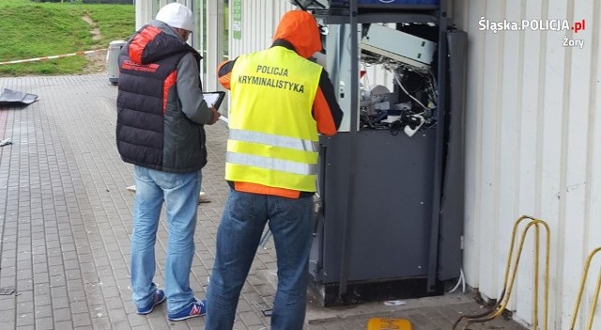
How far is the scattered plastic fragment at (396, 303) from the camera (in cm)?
524.2
